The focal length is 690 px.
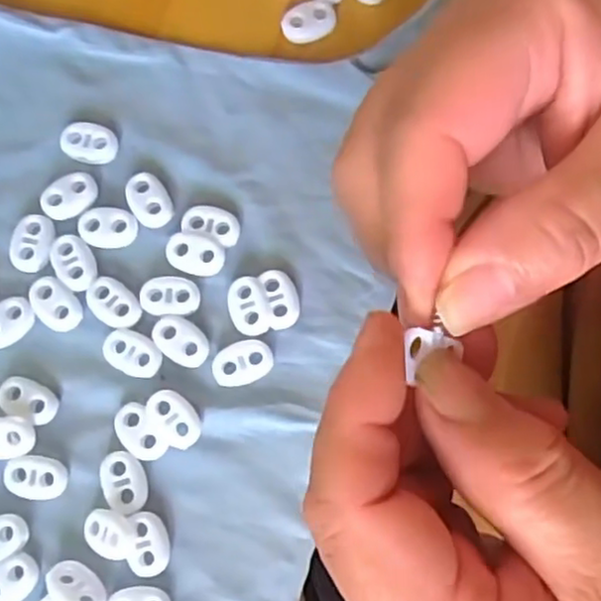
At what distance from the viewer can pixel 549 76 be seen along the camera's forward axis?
5.81 inches

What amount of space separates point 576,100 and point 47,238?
198 millimetres

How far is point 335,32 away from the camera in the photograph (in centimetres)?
29.4

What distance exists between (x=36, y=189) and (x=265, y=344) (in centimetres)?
11.2

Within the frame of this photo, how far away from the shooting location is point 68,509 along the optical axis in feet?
0.806

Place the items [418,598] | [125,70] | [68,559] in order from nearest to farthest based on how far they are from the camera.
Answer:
1. [418,598]
2. [68,559]
3. [125,70]

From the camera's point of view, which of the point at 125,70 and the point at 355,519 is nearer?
the point at 355,519

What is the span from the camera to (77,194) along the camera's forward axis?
0.904 ft

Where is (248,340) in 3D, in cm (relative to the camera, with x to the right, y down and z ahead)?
(-1.9, 1.6, 25.7)

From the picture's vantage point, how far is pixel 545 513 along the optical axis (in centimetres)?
12.7

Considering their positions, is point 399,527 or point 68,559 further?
point 68,559

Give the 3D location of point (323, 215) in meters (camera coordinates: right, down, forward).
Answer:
(0.009, -0.032, 0.274)

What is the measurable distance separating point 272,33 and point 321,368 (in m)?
0.141

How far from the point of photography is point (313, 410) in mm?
250

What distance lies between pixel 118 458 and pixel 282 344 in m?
0.072

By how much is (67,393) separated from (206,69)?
0.461ft

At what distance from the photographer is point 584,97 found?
148 millimetres

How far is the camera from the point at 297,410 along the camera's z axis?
25.0 centimetres

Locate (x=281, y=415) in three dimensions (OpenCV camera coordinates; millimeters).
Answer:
(-7, 43, 250)

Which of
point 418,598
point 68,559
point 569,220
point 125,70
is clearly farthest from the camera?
point 125,70

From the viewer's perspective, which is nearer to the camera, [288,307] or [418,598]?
[418,598]

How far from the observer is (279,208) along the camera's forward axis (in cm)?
27.5

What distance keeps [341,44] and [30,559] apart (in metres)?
0.231
